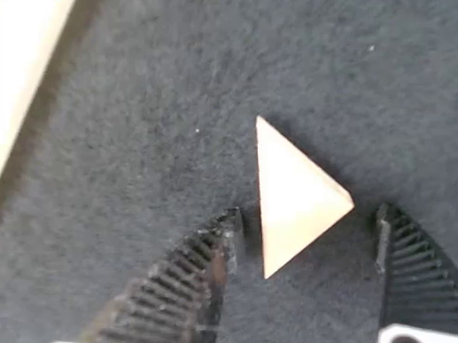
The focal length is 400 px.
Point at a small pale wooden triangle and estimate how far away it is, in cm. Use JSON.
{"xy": [303, 202], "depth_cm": 10.8}
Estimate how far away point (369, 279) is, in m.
0.128
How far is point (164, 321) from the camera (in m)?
0.084
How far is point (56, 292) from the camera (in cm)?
13.1
